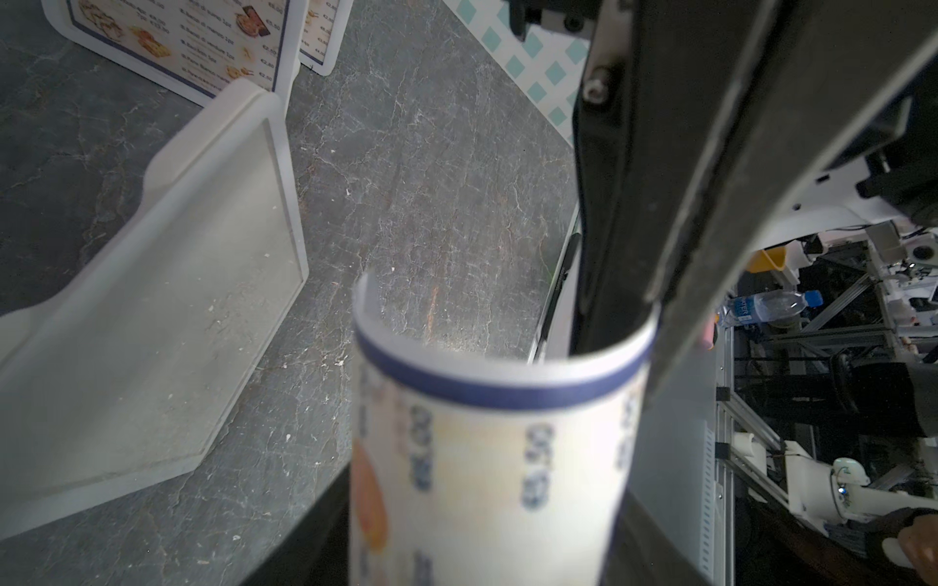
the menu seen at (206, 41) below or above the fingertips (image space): Above
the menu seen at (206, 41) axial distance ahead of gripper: 26.4cm
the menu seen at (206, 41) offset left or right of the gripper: 22.1cm to the left
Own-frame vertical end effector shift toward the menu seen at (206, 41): Up
